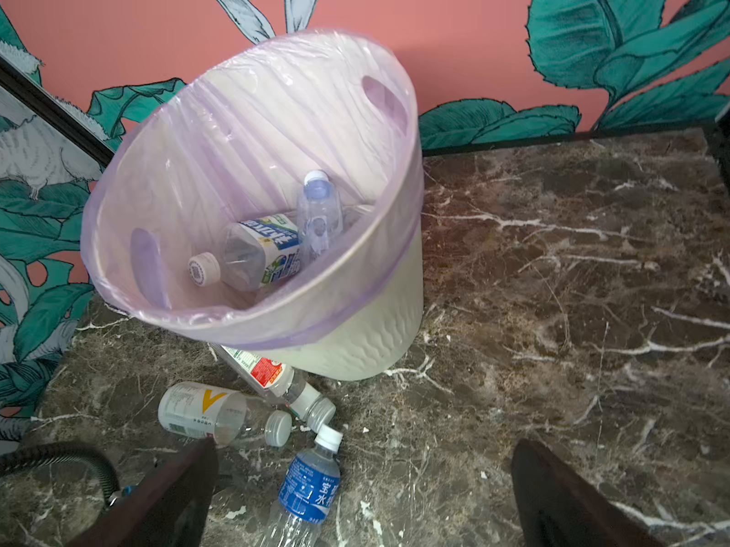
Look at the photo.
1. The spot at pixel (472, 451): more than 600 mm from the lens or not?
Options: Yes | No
No
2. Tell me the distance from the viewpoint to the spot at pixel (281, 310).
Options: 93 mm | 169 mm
169 mm
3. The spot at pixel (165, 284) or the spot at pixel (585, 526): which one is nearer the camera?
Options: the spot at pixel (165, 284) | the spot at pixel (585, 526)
the spot at pixel (585, 526)
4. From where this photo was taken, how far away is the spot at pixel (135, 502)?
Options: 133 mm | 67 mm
67 mm
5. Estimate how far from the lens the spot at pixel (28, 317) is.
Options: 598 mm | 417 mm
598 mm
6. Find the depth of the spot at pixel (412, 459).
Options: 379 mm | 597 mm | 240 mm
379 mm
